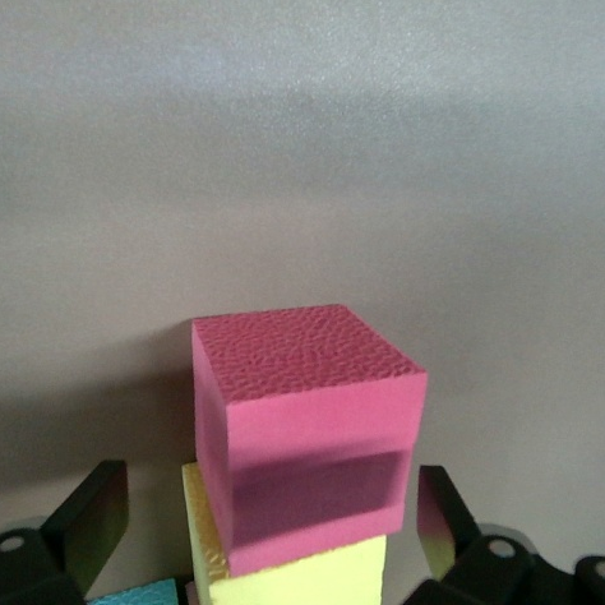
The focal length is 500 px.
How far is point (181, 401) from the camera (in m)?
0.182
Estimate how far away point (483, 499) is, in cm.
26.6
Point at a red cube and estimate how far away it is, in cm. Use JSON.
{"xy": [304, 433], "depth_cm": 13.1}
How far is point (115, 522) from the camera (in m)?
0.142
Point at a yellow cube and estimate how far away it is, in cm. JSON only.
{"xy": [289, 573], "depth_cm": 15.8}
